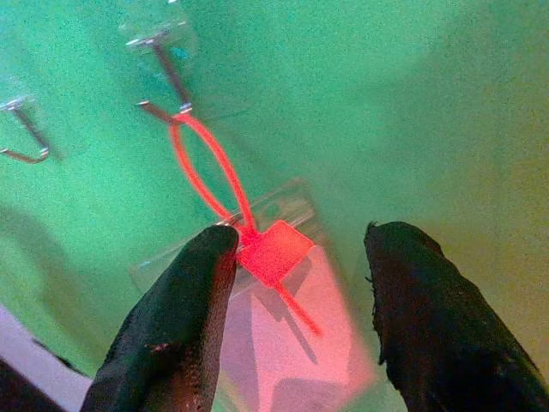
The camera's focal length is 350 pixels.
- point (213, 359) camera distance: 74mm.
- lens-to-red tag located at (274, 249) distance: 111mm.
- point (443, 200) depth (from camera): 95mm.
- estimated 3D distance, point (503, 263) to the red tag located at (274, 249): 66mm.
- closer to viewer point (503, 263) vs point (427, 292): Point (427, 292).
